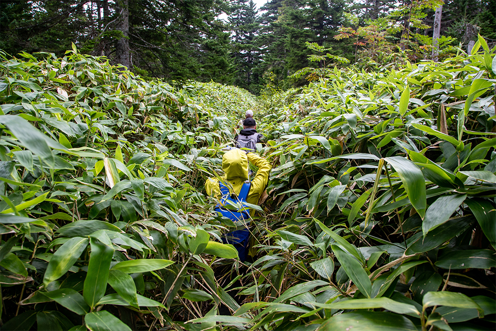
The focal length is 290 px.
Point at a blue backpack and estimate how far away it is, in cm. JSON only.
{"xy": [235, 217], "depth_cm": 194.9}
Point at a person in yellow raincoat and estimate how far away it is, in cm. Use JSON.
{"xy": [238, 178], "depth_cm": 211.8}
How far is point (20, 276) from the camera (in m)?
0.920
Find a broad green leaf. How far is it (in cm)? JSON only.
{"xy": [371, 305], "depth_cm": 75.3}
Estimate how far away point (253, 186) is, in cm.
210.5
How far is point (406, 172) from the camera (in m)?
0.885
